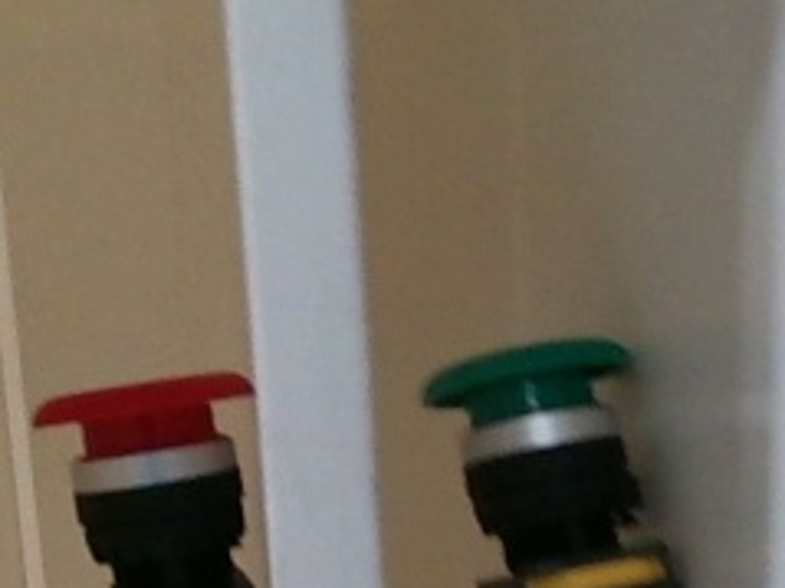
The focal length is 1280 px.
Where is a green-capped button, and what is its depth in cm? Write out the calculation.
Position in the image: (546, 376)
Opposite edges: (425, 400), (631, 359)
Span in the image = sqrt((631 - 425)^2 + (400 - 359)^2) = 210 px
Physical span ≈ 3.7 cm
Depth = focal length * physical span / span in the image = 1280 * 3.7 / 210 = 22.6 cm
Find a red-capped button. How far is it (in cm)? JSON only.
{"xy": [133, 418], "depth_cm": 19.8}
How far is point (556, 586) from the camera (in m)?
0.213
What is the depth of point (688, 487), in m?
0.208
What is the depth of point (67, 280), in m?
0.404
